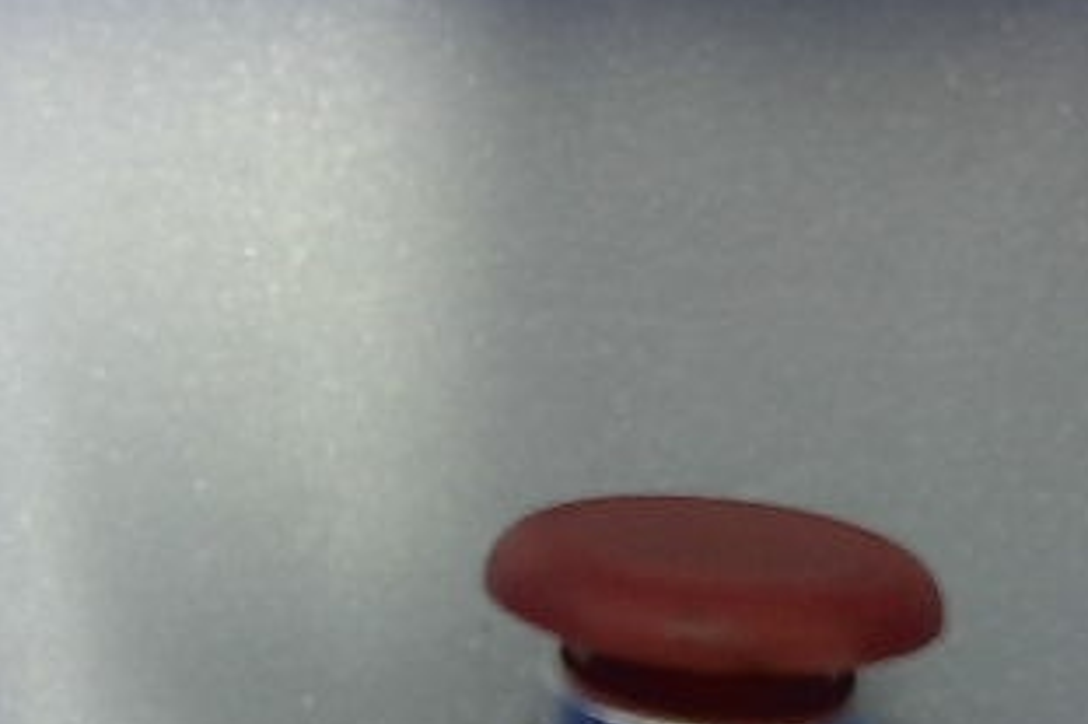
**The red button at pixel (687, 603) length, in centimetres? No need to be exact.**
4 centimeters

